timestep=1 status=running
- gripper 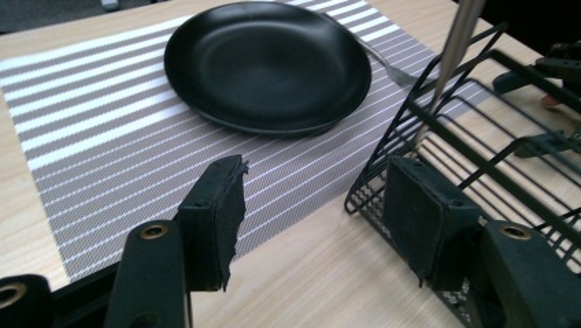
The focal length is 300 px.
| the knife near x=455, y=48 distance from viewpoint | 120 mm |
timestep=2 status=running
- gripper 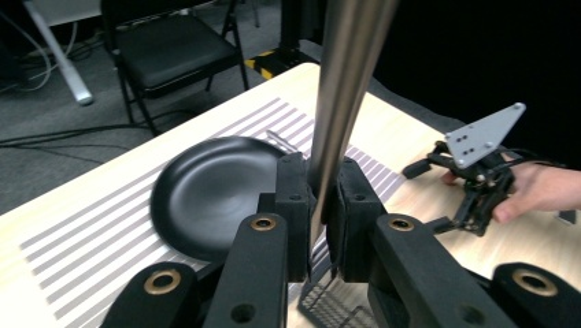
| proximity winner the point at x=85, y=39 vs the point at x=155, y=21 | the point at x=155, y=21 |
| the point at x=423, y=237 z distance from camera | 67 mm |
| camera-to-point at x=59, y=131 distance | 1374 mm |
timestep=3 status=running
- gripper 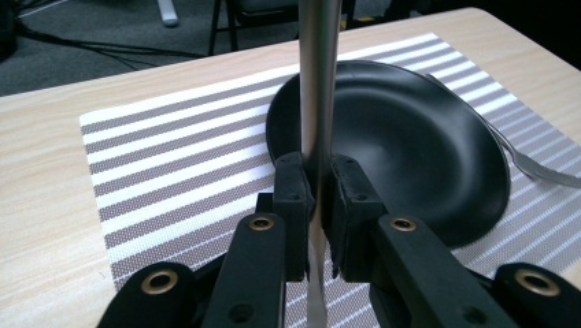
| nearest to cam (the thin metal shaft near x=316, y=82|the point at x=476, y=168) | the thin metal shaft near x=316, y=82 |
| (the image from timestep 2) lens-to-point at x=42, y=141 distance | 1332 mm |
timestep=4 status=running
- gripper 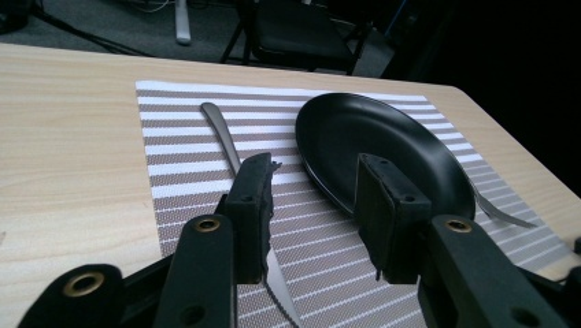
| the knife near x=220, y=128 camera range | 294 mm |
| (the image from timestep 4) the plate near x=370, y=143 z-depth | 355 mm |
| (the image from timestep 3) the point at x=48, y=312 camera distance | 179 mm |
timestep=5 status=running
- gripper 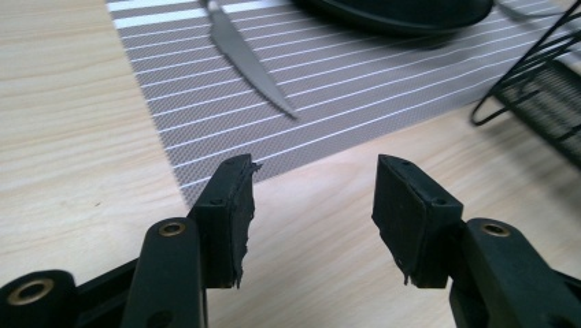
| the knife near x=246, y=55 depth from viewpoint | 209 mm |
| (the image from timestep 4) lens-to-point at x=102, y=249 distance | 193 mm |
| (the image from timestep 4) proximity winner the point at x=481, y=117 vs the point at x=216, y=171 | the point at x=216, y=171 |
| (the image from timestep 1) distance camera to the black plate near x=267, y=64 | 328 mm |
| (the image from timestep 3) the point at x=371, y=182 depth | 252 mm |
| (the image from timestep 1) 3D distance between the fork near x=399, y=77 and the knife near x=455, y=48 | 246 mm |
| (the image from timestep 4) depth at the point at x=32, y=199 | 200 mm |
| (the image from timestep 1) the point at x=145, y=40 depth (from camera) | 342 mm |
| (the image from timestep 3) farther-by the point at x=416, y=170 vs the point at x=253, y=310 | 216 mm |
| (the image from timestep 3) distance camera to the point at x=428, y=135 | 288 mm |
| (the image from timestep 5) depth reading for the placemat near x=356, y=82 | 212 mm |
